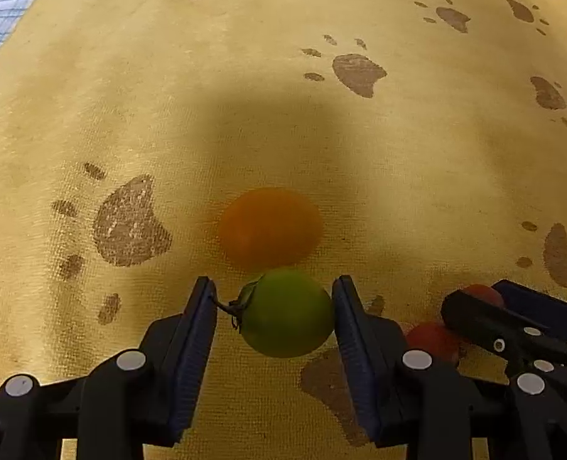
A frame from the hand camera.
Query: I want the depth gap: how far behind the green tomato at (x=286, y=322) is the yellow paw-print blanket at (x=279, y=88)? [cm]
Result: 10.9
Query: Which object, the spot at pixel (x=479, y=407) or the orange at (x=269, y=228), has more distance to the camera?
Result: orange at (x=269, y=228)
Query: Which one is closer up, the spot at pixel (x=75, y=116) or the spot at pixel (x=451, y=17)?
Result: spot at pixel (x=75, y=116)
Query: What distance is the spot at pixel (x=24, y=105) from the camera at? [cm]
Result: 17.6
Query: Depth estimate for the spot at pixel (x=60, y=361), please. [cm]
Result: 13.0
